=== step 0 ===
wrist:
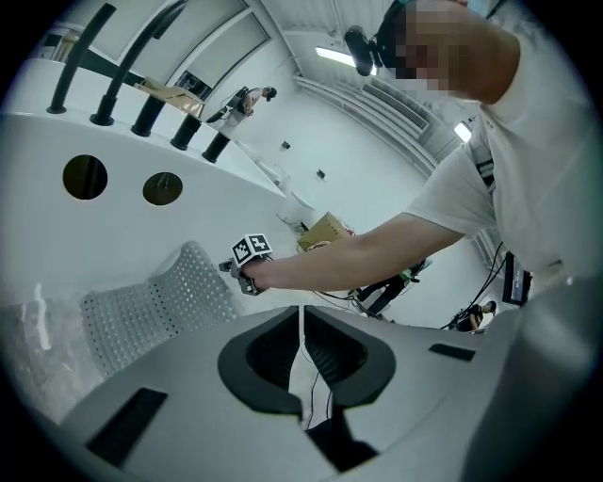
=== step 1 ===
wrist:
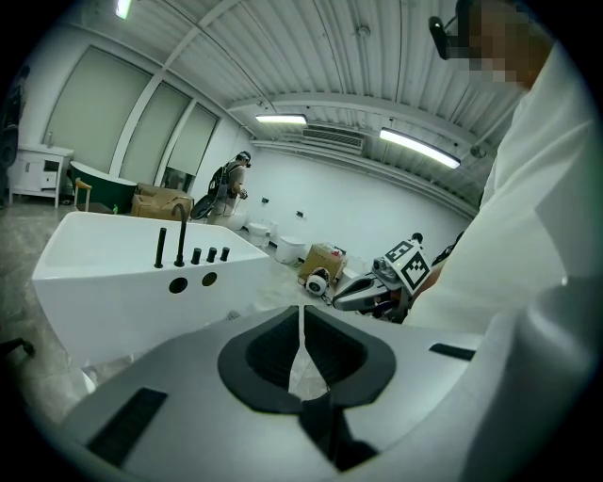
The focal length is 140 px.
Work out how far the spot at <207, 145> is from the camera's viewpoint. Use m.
2.66 metres

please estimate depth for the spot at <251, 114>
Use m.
2.58 metres

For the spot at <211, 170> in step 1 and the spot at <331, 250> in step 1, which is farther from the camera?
the spot at <211, 170> in step 1

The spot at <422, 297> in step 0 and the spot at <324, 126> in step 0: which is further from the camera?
the spot at <324, 126> in step 0

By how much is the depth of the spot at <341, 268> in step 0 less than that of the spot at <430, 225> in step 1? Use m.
2.01 metres

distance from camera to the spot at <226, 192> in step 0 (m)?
0.45 metres

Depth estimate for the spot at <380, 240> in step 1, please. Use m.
2.66 metres

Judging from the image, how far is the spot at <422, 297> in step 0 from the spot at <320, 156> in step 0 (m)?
3.39 metres

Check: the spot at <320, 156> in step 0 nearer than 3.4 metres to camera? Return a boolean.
true

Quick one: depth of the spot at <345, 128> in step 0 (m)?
2.37 metres

